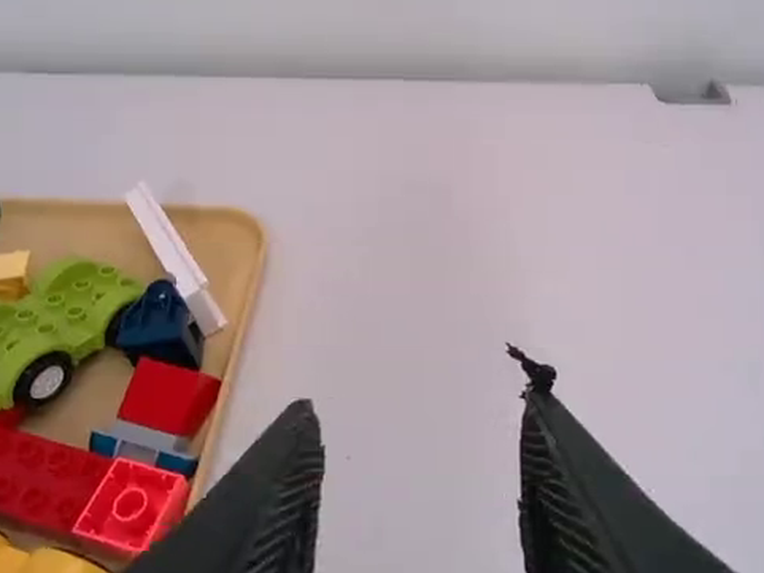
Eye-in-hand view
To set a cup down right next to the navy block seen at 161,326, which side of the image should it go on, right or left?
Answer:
left
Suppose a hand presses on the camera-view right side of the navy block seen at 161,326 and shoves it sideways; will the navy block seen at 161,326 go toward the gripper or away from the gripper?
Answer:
away from the gripper
